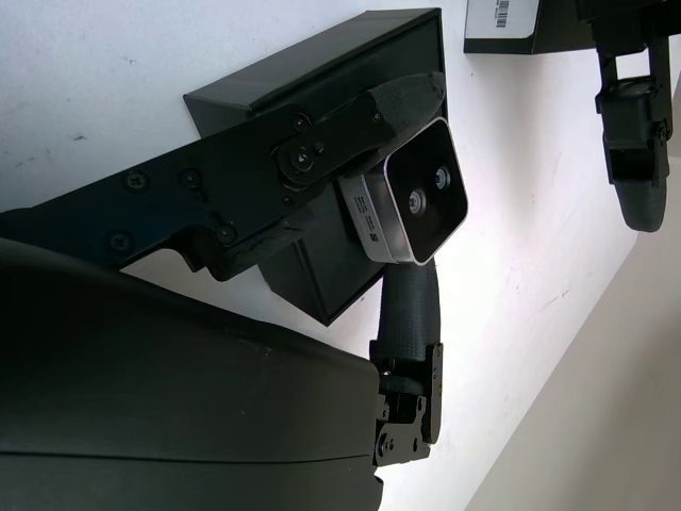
the spot at x=173, y=96 depth ... 4.9 in
the spot at x=172, y=82 camera distance ... 4.9 in
which nearer the spot at x=359, y=312 vs the spot at x=150, y=19 ... the spot at x=150, y=19
point-to-point distance the spot at x=350, y=332–the spot at x=173, y=96 ... 5.9 in
depth at the spot at x=350, y=332 ... 9.2 in
